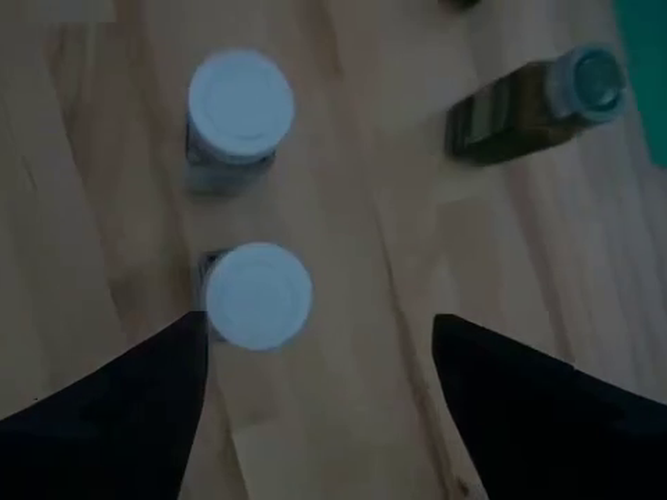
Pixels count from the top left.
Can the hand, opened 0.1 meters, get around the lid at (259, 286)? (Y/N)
Y
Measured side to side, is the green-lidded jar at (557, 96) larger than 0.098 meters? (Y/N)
N
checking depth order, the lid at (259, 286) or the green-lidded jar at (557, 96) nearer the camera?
lid
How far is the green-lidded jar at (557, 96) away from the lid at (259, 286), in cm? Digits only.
19.6
